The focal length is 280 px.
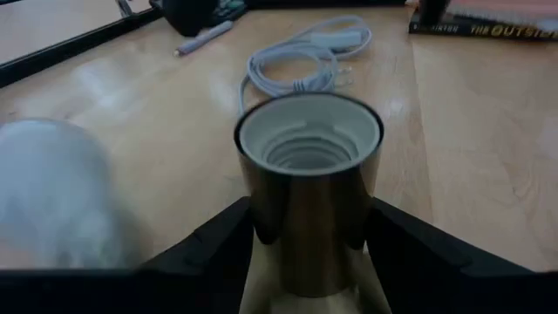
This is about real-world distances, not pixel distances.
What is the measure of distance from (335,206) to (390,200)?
88 millimetres

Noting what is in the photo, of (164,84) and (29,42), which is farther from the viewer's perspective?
(29,42)

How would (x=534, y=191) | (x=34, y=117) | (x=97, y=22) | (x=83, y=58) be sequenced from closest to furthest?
(x=534, y=191) < (x=34, y=117) < (x=83, y=58) < (x=97, y=22)

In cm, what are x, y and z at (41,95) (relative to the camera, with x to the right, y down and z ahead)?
(-26.7, -7.2, 31.1)

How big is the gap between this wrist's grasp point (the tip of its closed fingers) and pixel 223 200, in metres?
0.069

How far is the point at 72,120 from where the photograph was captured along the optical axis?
25.6 centimetres

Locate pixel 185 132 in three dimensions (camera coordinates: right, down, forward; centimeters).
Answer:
(-7.6, -2.2, 22.4)

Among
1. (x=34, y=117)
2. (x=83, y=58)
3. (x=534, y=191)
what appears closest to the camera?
(x=534, y=191)

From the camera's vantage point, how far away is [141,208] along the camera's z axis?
16.4 cm

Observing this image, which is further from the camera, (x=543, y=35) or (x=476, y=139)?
(x=543, y=35)

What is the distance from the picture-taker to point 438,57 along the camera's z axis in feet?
0.959

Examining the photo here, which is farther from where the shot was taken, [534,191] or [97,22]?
[97,22]

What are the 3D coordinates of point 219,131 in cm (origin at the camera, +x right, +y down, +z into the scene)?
(-4.8, -2.2, 22.1)

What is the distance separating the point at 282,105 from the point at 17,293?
7.0 cm

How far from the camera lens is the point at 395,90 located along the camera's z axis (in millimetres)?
245

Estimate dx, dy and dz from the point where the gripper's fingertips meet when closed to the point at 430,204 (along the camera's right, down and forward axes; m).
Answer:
(0.068, 0.004, 0.037)

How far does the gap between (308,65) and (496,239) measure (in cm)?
23.3

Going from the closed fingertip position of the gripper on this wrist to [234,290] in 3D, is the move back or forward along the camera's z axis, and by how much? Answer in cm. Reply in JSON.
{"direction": "back", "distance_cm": 3.1}

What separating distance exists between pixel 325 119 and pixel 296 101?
0.010 m

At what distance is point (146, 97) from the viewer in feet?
0.926

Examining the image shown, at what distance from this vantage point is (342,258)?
95mm

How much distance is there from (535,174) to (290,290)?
0.152 m

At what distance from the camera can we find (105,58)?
15.48 inches

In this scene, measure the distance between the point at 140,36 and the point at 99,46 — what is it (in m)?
0.064

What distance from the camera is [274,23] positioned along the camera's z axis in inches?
17.62

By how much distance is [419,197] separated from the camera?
151 millimetres

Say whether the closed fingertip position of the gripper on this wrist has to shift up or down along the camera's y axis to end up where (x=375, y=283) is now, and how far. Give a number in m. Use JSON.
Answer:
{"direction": "down", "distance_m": 0.031}
